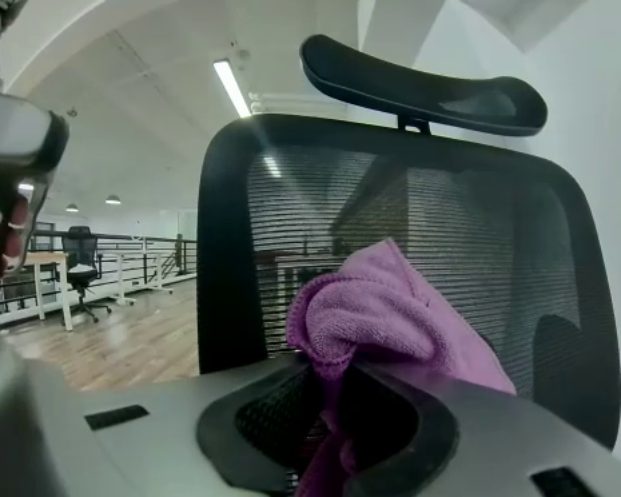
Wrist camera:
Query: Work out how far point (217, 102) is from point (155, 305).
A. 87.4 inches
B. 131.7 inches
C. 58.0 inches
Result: B
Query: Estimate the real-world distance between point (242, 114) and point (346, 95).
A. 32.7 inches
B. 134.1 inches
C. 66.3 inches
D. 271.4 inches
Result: B
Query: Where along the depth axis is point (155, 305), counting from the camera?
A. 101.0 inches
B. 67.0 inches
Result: A
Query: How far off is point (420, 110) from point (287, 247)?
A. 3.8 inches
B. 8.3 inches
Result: B
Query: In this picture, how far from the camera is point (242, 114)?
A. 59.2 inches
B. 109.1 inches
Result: B
